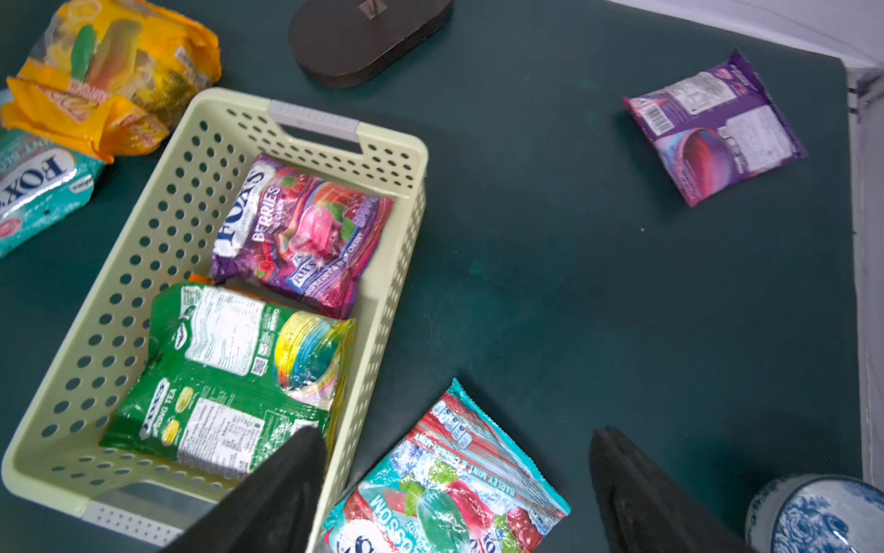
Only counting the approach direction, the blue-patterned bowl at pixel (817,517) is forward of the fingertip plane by 0.066 m.
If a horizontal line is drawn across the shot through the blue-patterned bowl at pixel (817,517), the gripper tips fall above it.
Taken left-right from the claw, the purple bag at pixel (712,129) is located 0.286 m to the right.
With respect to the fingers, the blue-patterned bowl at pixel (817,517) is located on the right.
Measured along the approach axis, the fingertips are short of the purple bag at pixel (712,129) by 0.312 m.
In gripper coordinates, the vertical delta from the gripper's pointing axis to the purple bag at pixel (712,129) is 0.064 m up.
